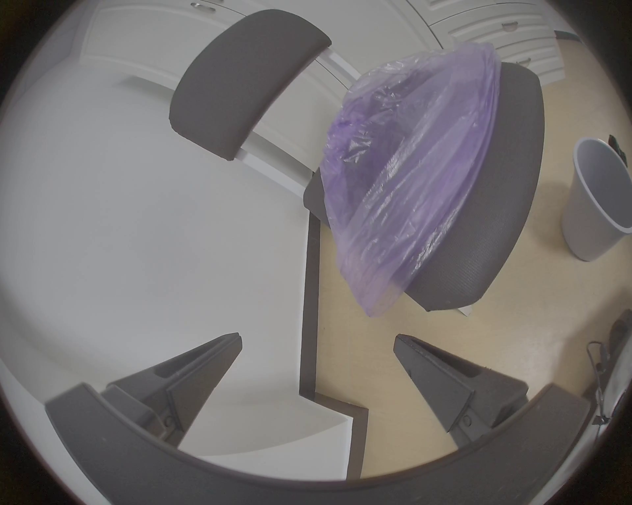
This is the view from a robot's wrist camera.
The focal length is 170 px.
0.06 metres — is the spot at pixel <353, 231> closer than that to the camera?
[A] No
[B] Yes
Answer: A
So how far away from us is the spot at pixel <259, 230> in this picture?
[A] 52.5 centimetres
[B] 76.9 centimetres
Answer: B
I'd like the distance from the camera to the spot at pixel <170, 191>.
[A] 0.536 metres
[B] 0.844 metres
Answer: A
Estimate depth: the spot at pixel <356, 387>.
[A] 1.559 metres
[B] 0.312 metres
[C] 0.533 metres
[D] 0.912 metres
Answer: C
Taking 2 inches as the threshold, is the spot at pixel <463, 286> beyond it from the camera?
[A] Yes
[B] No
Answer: A
